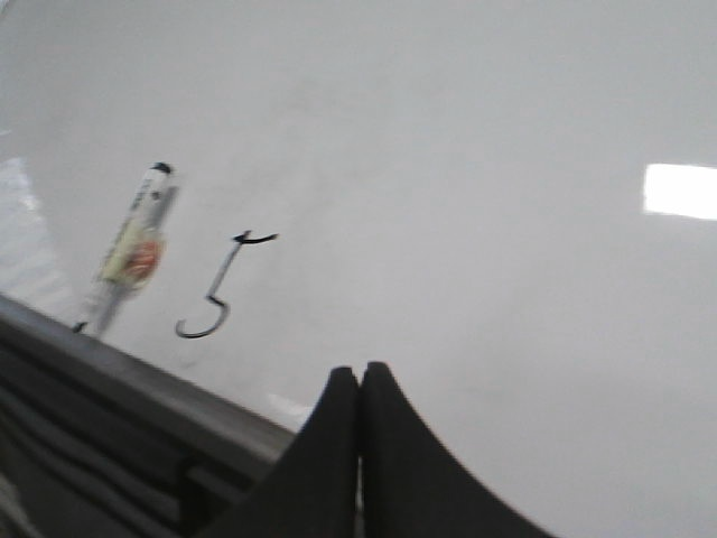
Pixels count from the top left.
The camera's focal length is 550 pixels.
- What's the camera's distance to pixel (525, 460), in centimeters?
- Approx. 24 cm.
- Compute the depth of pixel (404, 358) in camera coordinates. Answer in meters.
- Approx. 0.28 m.
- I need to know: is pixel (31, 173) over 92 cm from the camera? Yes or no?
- No.
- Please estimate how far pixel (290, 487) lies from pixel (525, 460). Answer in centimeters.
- Approx. 20 cm.
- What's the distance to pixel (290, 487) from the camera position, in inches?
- Approx. 3 in.
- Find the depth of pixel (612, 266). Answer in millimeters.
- Approx. 254 mm.
